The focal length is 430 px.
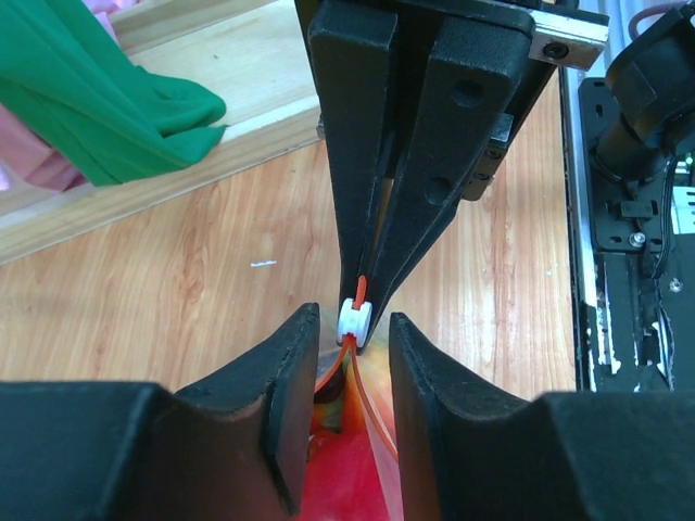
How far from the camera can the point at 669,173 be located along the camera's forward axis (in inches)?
15.15

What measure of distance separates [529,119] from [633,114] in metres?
0.137

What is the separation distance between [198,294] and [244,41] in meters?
0.321

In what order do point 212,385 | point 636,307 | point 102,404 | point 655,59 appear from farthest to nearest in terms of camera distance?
1. point 636,307
2. point 655,59
3. point 212,385
4. point 102,404

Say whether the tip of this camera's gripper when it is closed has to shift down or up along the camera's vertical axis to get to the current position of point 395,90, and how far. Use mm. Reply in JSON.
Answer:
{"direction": "up", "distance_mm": 65}

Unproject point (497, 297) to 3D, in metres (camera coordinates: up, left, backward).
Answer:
(-0.031, -0.133, -0.390)

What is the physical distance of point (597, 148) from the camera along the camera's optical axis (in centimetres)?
41.1

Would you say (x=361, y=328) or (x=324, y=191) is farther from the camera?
(x=324, y=191)

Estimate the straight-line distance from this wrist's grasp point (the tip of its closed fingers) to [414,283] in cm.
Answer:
26.0

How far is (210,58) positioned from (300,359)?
0.526 meters

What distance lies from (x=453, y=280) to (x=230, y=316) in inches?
8.48

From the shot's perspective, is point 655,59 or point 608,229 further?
point 608,229

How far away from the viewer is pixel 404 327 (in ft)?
0.386

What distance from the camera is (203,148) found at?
1.244 feet

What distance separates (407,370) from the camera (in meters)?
0.091

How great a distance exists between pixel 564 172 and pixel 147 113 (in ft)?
1.388

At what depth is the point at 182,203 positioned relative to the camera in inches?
17.93

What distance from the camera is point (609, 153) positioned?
0.392 meters

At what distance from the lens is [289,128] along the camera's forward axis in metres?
0.431

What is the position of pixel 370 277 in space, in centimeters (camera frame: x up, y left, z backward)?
(-0.5, -0.6, -15.0)

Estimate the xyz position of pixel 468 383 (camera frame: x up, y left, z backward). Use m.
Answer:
(-0.023, -0.022, -0.083)

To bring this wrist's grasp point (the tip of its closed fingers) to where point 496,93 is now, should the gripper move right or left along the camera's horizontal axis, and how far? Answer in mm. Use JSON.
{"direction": "right", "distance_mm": 34}

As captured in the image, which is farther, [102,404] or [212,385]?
[212,385]

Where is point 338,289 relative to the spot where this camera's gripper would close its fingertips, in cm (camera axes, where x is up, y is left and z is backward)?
(-0.5, 1.4, -25.8)

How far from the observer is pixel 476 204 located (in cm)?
42.4

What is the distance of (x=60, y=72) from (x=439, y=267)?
32.0 centimetres

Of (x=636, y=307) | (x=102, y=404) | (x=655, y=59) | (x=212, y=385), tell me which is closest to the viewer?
(x=102, y=404)
